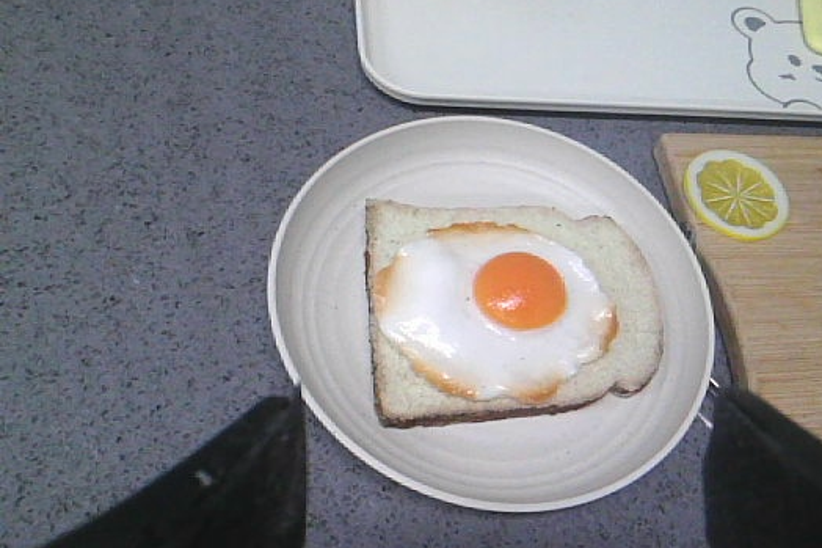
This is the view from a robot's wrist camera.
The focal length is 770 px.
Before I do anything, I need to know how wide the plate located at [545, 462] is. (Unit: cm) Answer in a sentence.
The width of the plate located at [545, 462] is 19.5 cm.

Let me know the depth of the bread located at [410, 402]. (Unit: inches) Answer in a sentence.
Seen from the camera, the bread located at [410, 402] lies at a depth of 12.1 in.

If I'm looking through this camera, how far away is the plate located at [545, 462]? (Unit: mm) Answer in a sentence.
The estimated depth of the plate located at [545, 462] from the camera is 318 mm.

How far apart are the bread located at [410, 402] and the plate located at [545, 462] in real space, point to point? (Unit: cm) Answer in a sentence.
The distance from the bread located at [410, 402] to the plate located at [545, 462] is 6.2 cm.

